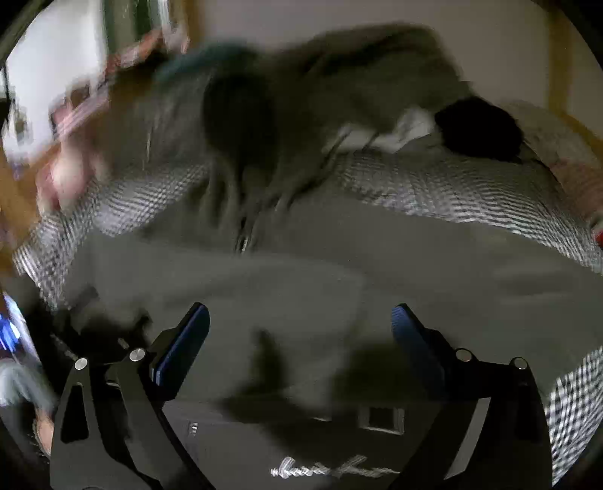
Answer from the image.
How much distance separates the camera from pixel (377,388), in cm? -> 15.3 centimetres
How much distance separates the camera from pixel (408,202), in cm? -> 28.6 centimetres
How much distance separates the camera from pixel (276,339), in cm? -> 18.8 centimetres
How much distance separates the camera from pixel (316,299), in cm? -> 21.1 centimetres
